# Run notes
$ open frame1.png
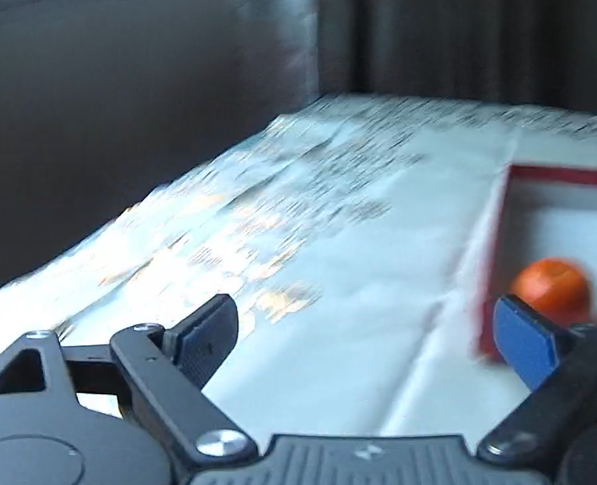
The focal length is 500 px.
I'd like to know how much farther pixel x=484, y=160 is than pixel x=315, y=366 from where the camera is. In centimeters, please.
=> Approx. 20.1 cm.
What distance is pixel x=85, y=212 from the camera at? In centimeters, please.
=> Approx. 77.2 cm.
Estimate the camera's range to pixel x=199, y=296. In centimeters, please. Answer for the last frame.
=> Approx. 30.7 cm.
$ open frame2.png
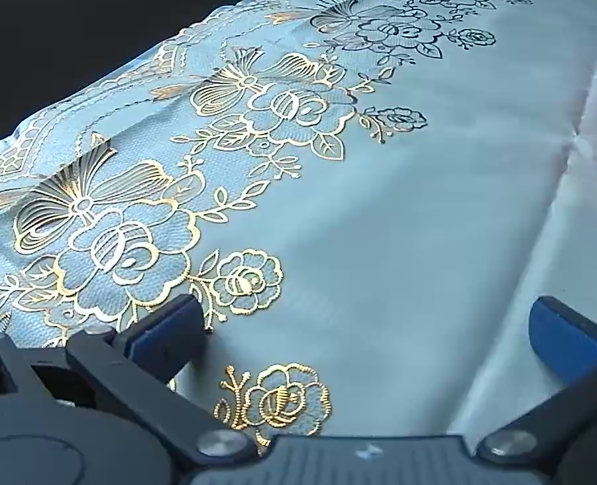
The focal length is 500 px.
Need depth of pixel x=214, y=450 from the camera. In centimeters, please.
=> Approx. 6.9 cm.
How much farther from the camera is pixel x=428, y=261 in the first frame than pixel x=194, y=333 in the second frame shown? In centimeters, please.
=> 17.2 cm.
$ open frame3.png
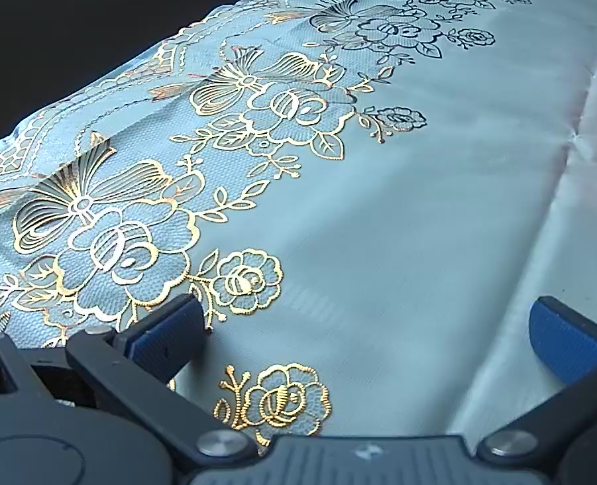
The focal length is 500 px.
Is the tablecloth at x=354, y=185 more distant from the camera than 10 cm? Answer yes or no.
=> Yes.
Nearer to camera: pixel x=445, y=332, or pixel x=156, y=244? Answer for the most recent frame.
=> Pixel x=445, y=332.
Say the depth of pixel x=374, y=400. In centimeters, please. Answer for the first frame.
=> Approx. 22.2 cm.
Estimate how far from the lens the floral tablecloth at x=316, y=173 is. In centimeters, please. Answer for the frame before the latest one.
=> Approx. 21.1 cm.
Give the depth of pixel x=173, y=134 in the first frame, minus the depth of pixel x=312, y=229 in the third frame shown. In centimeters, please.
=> 62.8 cm.
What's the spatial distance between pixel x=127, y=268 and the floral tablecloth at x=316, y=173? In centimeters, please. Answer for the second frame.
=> Approx. 8.9 cm.
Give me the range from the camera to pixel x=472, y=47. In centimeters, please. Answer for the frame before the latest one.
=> Approx. 28.9 cm.
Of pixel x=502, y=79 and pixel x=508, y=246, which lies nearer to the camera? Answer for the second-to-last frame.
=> Pixel x=508, y=246.
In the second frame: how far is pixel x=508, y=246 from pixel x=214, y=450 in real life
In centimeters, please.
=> Approx. 14.1 cm.
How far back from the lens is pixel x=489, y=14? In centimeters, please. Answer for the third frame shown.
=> Approx. 33.2 cm.
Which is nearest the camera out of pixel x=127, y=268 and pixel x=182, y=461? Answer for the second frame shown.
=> Pixel x=182, y=461.
